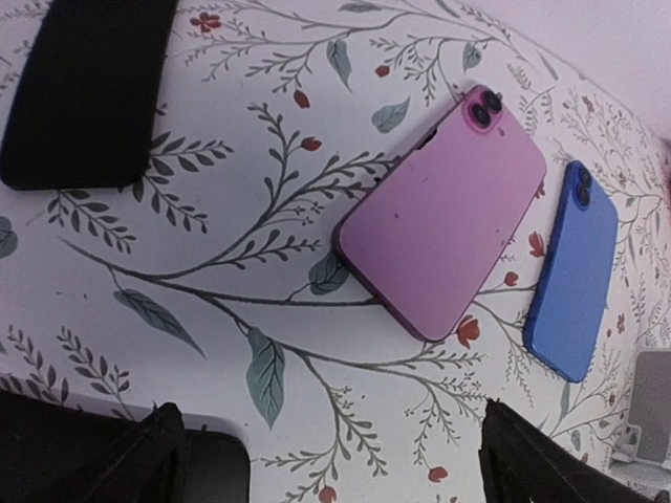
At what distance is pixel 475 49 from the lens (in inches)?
8.10

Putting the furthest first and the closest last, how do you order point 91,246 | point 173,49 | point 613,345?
point 613,345, point 173,49, point 91,246

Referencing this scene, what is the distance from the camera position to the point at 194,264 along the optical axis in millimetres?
130

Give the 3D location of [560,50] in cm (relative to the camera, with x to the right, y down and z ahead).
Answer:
(20.4, -17.5, 24.2)

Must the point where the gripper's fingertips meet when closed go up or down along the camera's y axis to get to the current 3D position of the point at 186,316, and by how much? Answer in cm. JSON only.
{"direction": "up", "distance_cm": 2.5}

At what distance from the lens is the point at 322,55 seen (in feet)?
0.540

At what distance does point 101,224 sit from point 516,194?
0.204 meters

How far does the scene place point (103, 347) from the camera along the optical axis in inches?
4.45

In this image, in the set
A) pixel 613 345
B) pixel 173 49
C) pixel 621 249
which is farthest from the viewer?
pixel 621 249

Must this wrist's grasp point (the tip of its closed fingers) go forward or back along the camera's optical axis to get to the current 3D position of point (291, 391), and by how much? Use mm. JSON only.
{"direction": "forward", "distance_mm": 40}

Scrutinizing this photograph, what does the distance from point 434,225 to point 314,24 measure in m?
0.124

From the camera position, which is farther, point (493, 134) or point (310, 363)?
point (493, 134)

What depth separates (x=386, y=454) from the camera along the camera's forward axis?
141mm

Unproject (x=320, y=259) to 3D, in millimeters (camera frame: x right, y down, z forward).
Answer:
(-5, 5, 147)

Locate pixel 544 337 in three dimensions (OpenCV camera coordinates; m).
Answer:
(0.120, 0.052, 0.173)

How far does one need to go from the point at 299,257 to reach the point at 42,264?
10.7 cm

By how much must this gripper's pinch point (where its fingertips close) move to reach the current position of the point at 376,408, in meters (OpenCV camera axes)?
(0.019, 0.018, 0.050)

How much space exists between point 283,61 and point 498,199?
0.131 m

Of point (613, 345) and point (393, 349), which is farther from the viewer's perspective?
point (613, 345)

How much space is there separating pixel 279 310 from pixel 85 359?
0.265ft

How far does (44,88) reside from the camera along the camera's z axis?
0.112 meters

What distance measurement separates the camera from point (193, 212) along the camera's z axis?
0.133m

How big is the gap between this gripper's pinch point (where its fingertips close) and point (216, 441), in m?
0.052

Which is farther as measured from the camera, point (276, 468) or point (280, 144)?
point (280, 144)

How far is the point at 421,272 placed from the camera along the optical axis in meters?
0.153

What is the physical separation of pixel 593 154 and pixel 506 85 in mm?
106

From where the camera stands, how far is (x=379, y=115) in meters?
0.168
